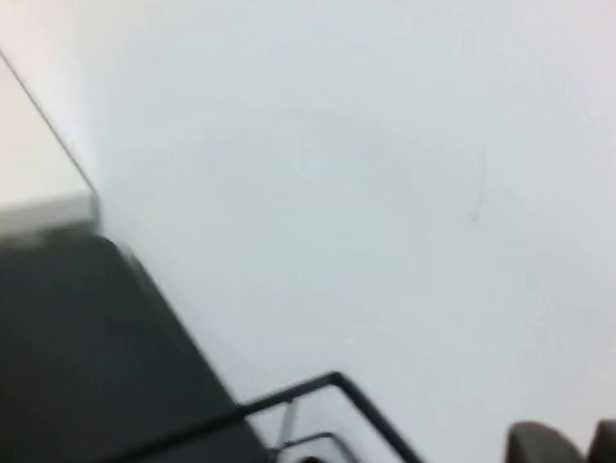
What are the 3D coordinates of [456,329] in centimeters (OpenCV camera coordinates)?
(7.4, 4.9, 39.5)

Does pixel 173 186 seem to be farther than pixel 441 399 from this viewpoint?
Yes

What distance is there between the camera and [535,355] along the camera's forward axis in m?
0.360

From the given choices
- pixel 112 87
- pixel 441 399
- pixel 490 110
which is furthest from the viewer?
pixel 112 87

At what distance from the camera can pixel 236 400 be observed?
0.604 m

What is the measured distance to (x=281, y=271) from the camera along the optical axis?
519mm

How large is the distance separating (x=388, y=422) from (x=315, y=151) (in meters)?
0.164

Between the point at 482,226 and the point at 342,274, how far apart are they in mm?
119

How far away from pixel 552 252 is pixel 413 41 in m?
0.114

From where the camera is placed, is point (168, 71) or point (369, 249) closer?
point (369, 249)

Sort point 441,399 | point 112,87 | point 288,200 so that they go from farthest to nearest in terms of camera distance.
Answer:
point 112,87 > point 288,200 > point 441,399

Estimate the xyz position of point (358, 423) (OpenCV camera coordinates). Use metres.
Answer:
(0.032, 0.122, 0.494)

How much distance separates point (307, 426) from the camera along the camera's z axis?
546 mm

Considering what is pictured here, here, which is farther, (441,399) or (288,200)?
(288,200)

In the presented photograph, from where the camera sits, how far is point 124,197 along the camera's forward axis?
0.731m

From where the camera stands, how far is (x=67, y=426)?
556 mm

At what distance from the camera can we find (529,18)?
0.311 metres

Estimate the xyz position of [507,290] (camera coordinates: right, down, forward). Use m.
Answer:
(0.091, 0.027, 0.362)

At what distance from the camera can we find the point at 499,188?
34.8 centimetres

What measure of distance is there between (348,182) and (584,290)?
0.148 meters

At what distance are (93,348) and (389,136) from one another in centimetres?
33.9

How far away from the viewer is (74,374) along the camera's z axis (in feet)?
1.948

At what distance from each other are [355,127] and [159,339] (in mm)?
303
